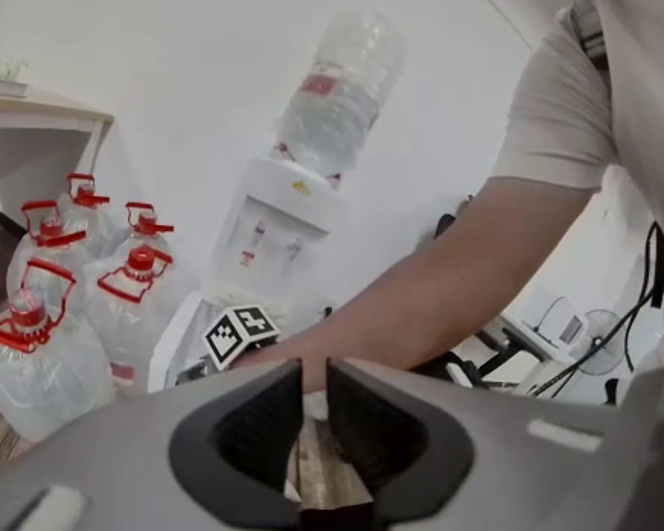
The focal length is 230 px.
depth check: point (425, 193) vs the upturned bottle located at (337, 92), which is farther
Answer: point (425, 193)
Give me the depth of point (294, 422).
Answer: 10.2 centimetres
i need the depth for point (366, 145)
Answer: 83.5 centimetres
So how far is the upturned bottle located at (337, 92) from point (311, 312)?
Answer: 89.4 centimetres
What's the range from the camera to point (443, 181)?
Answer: 97.4 centimetres
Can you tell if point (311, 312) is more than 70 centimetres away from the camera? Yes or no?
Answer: yes
